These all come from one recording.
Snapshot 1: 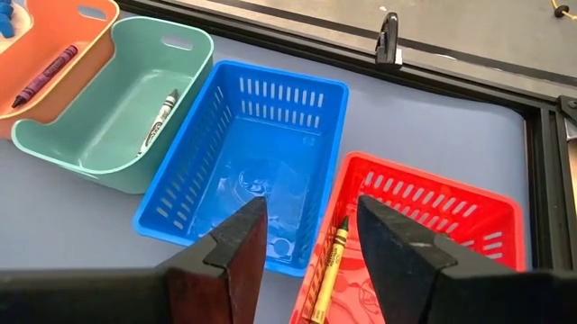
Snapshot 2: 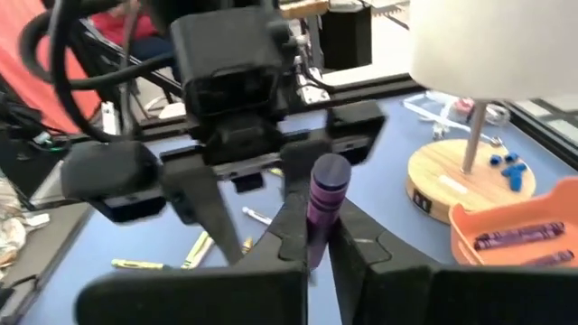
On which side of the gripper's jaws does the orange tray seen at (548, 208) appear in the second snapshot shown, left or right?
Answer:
right
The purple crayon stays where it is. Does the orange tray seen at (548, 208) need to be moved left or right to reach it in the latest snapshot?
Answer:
left
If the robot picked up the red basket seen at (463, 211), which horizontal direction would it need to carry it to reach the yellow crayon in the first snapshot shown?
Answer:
left
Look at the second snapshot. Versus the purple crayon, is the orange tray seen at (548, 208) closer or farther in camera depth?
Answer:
farther
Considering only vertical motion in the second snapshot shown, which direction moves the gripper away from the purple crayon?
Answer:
down
